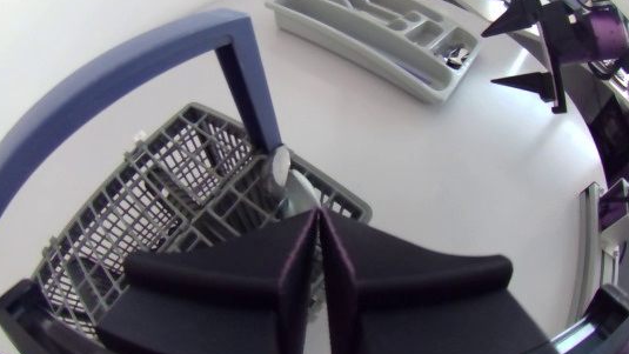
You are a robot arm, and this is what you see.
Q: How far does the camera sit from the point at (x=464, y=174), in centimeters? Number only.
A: 29.0
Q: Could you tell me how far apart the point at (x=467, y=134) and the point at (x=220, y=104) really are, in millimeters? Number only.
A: 347
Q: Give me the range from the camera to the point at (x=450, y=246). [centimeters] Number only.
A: 24.5
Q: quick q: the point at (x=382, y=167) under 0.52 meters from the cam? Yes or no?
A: yes
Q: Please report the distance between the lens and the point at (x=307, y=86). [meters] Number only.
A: 0.362
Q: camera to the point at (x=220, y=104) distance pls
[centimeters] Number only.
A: 34.1
